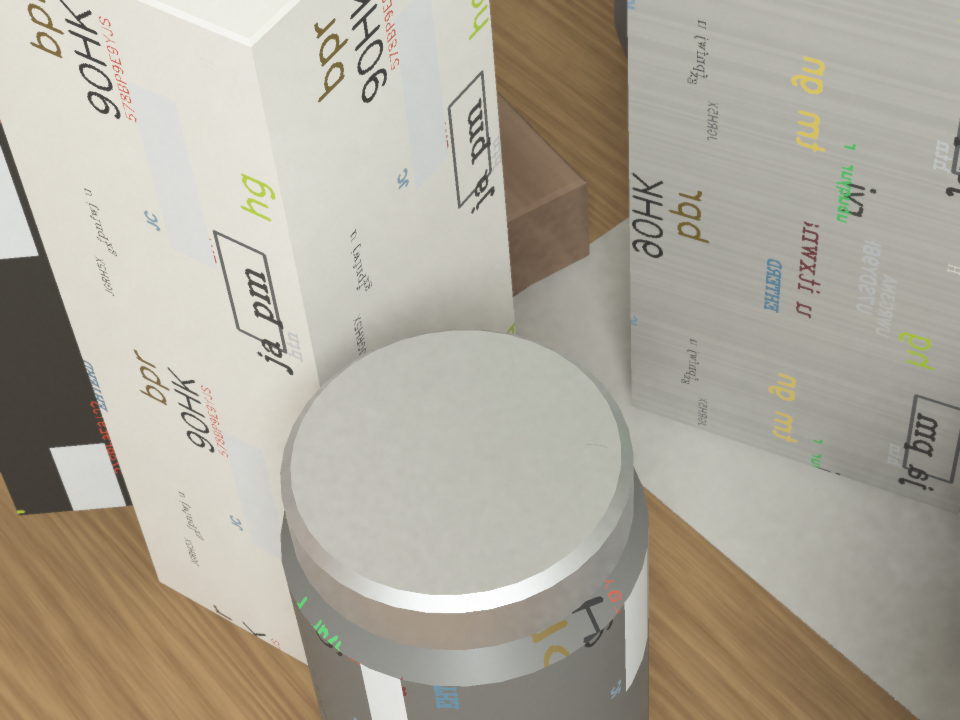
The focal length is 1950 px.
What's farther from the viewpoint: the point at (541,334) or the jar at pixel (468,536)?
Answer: the point at (541,334)
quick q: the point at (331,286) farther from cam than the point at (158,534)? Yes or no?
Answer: no
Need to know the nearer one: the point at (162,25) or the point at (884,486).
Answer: the point at (162,25)
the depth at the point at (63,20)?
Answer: 33.4 cm
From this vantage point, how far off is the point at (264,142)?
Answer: 32.4 cm
